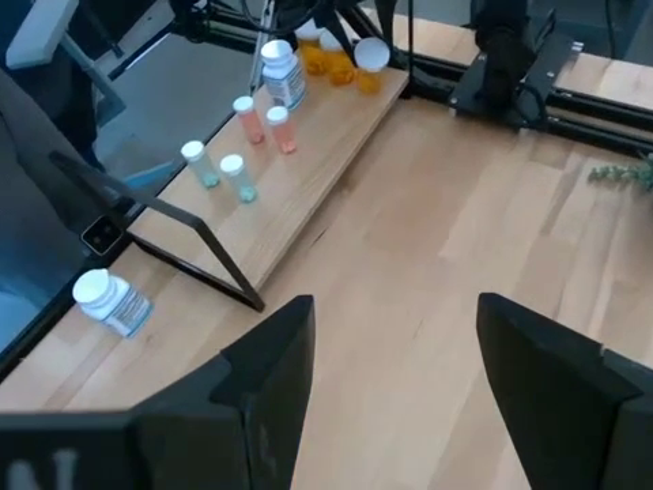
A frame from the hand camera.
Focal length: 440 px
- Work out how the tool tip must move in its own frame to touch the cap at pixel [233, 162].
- You'd move 15.7 centimetres to the left, 3.7 centimetres down and 40.4 centimetres forward.
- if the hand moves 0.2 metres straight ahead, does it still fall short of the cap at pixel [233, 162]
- yes
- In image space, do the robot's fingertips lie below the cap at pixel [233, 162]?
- Yes.
